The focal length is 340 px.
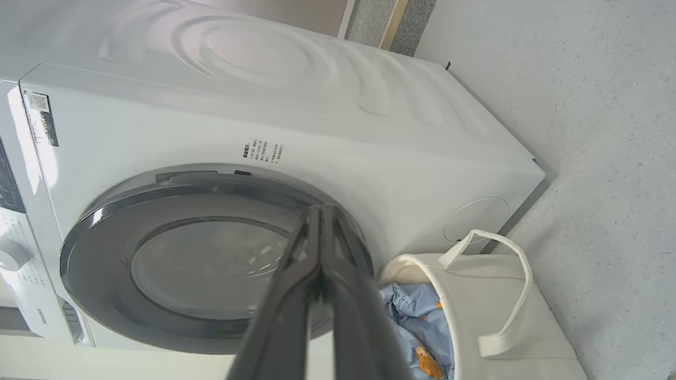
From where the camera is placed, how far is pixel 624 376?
0.441 m

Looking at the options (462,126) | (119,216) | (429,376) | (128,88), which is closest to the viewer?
(128,88)

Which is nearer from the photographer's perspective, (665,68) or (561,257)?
(665,68)

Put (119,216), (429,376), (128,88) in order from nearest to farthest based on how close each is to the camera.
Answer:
(128,88)
(119,216)
(429,376)

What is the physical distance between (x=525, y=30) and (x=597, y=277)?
1.511 ft

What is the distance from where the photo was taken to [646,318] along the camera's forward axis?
0.426 meters

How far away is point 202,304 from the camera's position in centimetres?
67.3

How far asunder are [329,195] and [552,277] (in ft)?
1.237

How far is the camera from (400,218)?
565mm

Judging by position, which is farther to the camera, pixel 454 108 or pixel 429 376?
pixel 454 108

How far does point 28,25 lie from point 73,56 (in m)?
0.117

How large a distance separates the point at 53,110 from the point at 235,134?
0.203m

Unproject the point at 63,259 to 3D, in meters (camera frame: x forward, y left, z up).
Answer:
(0.471, 0.394, -0.101)

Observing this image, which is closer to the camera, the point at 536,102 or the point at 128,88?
the point at 128,88

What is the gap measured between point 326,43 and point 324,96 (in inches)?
10.43

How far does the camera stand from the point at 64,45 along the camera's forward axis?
1.357 feet

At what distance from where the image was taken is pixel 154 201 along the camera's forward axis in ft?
1.391

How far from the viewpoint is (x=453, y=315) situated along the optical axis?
0.442 meters

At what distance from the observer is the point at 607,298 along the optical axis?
0.473 metres

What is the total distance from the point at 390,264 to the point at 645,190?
14.59 inches

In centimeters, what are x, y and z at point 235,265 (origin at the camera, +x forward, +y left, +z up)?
(63.1, 18.9, -13.8)

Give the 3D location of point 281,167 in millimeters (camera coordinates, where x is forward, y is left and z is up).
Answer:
(457, 77, 31)

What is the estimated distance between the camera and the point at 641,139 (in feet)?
1.467
